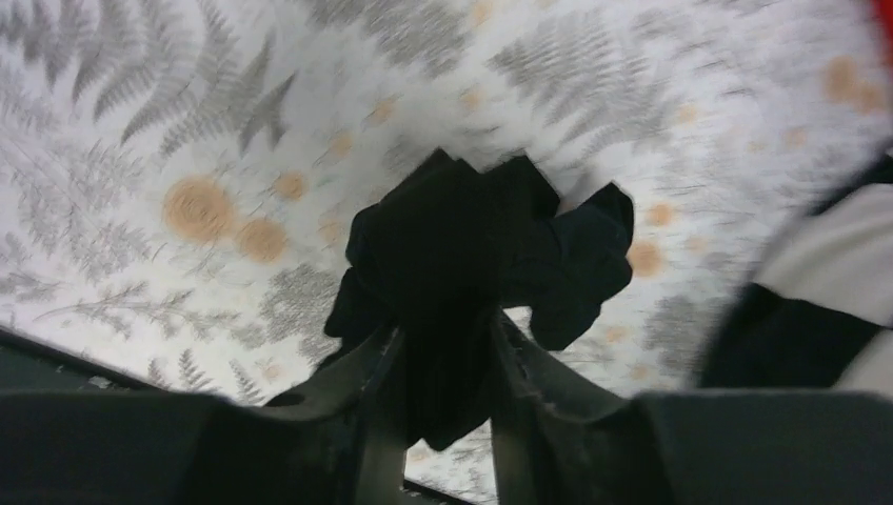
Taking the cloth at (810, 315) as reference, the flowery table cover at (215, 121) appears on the left side in the photo.
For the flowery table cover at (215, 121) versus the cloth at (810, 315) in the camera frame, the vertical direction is up.
